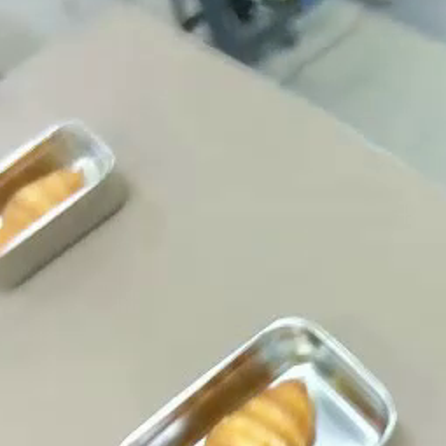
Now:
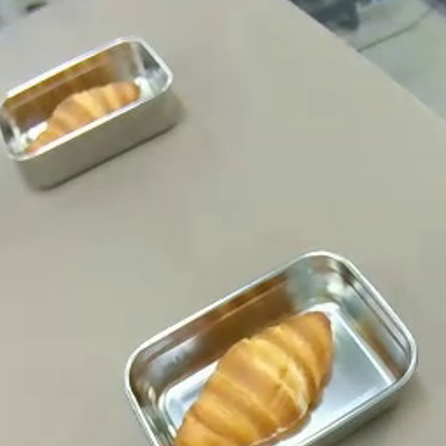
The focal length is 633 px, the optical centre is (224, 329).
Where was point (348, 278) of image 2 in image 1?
[318, 340]
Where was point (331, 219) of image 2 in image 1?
[291, 277]
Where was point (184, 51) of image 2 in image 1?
[122, 125]
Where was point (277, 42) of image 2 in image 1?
[211, 97]
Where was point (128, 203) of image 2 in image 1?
[92, 293]
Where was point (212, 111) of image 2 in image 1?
[158, 182]
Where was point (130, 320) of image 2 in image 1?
[113, 413]
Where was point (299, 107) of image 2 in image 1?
[243, 163]
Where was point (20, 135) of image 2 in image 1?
out of view
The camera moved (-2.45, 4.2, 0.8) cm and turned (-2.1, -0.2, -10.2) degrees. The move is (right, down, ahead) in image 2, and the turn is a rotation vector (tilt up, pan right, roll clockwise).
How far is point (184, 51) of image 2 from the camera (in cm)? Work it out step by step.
In image 1: (122, 125)
Lens distortion: too large to triangulate
Estimated depth ≈ 71.8 cm
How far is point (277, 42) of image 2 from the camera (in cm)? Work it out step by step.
In image 1: (211, 97)
Lens distortion: too large to triangulate
Estimated depth ≈ 69.4 cm
